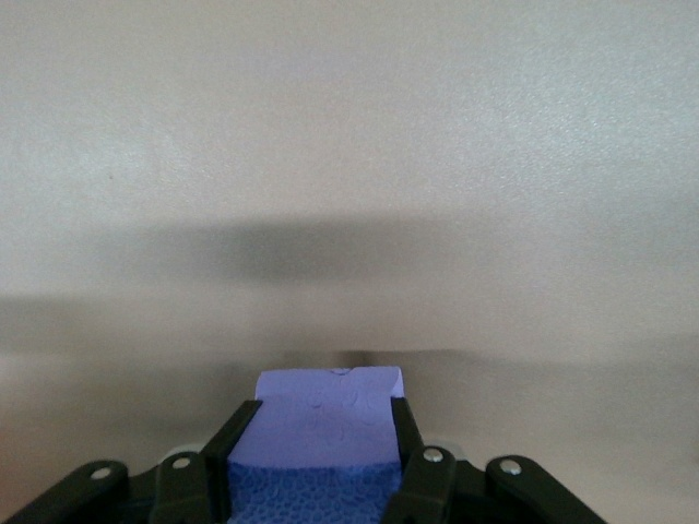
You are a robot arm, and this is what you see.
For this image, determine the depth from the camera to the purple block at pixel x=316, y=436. 5.2 inches, roughly.
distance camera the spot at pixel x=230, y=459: Roughly 4.7 inches from the viewpoint.
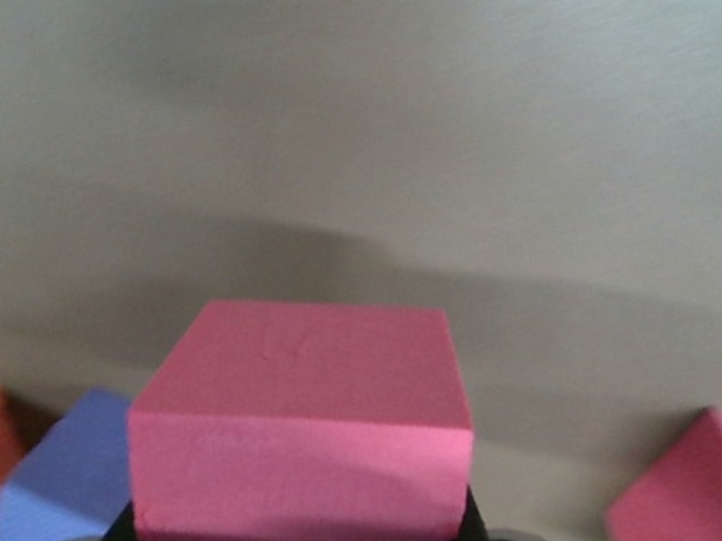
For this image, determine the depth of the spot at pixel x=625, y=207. 8.4 inches, roughly.
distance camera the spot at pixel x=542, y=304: Roughly 9.0 inches from the viewpoint.
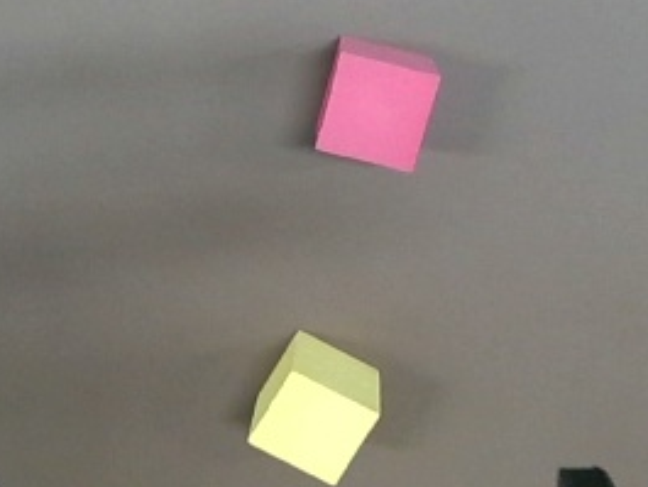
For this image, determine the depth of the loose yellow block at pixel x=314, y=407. 23.7 inches, roughly.
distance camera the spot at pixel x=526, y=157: Roughly 23.7 inches from the viewpoint.
